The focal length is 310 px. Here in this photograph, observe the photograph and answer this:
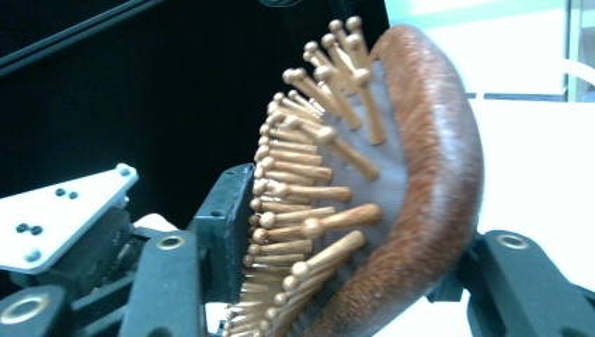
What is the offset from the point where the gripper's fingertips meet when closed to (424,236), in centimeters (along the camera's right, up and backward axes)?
(1.6, -0.5, 5.4)

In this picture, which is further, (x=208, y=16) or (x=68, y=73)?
(x=208, y=16)

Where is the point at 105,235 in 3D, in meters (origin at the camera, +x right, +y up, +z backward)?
(-0.101, -0.035, -0.160)

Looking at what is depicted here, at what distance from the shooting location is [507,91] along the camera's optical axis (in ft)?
4.322

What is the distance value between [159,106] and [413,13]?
1.205 m

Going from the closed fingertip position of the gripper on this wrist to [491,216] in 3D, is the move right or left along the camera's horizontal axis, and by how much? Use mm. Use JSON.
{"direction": "right", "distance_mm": 177}

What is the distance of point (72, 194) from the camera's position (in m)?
0.151

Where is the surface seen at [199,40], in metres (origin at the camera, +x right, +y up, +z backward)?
(-0.377, 0.507, -1.189)

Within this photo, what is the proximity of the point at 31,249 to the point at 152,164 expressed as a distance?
1.143 metres

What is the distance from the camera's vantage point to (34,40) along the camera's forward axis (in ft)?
2.935

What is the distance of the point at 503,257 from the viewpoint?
0.066 m

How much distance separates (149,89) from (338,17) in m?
0.880

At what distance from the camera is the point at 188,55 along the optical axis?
1.177 metres

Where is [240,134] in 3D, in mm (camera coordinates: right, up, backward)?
(-252, 160, -1385)

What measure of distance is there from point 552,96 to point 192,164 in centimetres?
148.3

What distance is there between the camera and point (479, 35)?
126.4 cm

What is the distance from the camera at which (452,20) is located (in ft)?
4.280

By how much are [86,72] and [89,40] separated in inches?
3.99

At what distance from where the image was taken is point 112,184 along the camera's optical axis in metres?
0.156

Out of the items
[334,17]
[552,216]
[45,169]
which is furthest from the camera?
[334,17]

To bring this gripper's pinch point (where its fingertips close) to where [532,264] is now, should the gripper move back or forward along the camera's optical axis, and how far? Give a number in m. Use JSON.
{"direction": "back", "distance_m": 0.048}

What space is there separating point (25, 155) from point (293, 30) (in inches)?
44.49

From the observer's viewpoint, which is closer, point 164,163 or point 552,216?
point 552,216

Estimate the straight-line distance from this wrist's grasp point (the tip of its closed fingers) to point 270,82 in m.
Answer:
1.375

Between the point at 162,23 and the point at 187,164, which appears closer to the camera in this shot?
the point at 162,23

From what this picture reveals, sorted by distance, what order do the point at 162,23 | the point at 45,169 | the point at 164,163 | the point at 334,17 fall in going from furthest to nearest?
the point at 334,17, the point at 164,163, the point at 162,23, the point at 45,169

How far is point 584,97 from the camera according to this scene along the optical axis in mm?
1220
